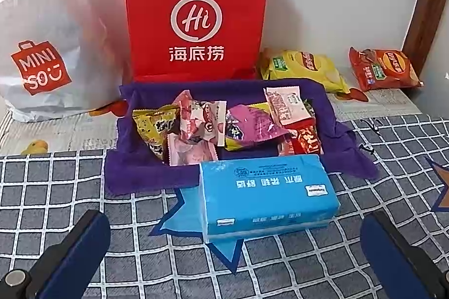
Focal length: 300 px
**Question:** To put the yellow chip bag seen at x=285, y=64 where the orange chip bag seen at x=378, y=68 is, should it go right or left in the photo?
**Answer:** right

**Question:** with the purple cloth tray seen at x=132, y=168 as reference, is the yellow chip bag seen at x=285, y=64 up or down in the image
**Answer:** up

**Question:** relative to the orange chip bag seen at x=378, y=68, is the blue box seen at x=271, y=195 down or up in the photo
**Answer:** down

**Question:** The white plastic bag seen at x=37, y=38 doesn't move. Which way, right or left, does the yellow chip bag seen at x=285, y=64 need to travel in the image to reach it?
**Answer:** left

